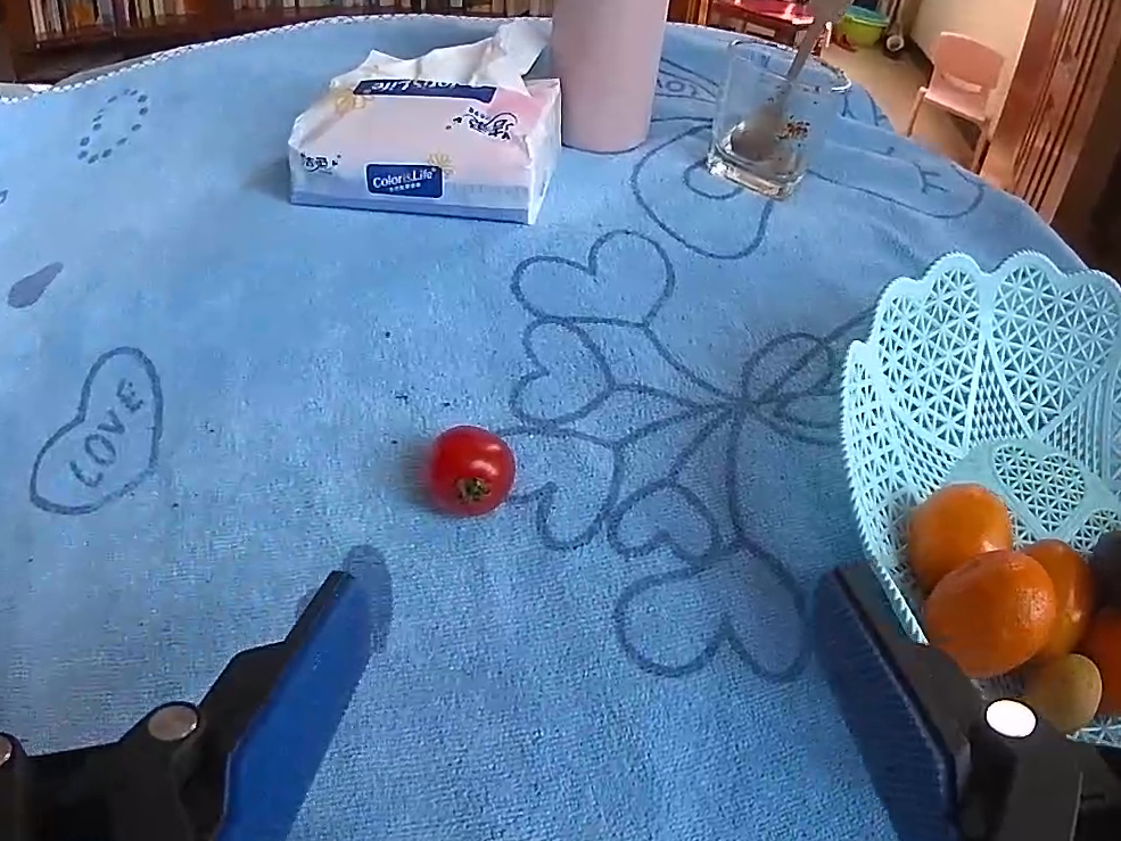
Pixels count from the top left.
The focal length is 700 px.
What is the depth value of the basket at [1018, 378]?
0.259 m
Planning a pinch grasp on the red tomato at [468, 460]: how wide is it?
0.027 m
